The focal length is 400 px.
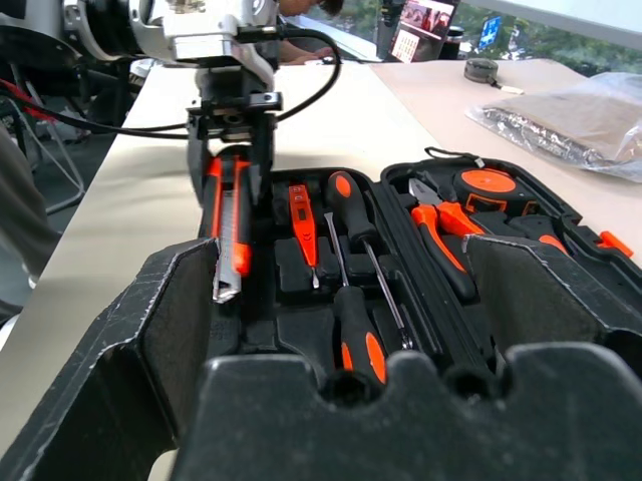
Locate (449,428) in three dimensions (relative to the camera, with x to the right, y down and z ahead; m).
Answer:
(0.014, 0.020, 0.041)

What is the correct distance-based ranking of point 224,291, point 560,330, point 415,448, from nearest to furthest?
point 415,448, point 560,330, point 224,291

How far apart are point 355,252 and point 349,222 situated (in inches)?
1.02

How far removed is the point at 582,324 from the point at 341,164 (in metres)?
0.385

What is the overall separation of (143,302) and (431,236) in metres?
0.258

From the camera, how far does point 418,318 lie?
23.8 cm

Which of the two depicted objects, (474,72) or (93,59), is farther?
(474,72)

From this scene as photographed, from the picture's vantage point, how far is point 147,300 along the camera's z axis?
0.209 ft

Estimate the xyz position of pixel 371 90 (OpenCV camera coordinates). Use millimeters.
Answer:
(90, -237, 641)

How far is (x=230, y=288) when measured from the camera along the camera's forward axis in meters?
0.237

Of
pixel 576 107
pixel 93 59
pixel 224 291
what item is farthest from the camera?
pixel 576 107

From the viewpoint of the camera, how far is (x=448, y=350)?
21.6 centimetres

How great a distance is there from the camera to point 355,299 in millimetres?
247

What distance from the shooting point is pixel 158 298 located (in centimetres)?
6.4

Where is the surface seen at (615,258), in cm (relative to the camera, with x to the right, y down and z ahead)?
(20.8, 1.5, 27.2)

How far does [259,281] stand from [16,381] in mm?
150

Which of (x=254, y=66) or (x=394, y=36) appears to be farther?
(x=394, y=36)

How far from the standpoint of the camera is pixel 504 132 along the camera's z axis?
501 mm

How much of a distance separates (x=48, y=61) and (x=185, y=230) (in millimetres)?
161

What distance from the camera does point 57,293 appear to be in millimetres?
275

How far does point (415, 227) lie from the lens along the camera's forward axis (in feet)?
0.974

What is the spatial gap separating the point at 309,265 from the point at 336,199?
75 mm

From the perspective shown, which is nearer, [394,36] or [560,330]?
[560,330]
